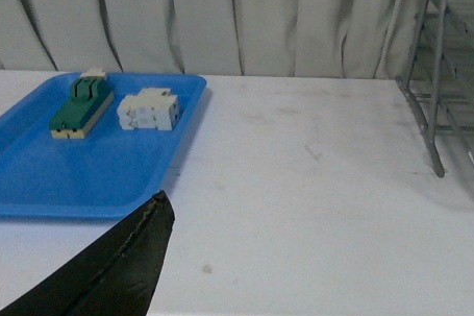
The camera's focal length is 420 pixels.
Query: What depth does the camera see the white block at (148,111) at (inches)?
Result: The white block at (148,111) sits about 24.2 inches away.
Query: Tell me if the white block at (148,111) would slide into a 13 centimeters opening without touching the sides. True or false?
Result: true
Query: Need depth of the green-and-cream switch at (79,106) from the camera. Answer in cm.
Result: Maybe 63.0 centimeters.
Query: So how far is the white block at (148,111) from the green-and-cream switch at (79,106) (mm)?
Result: They're about 113 millimeters apart.
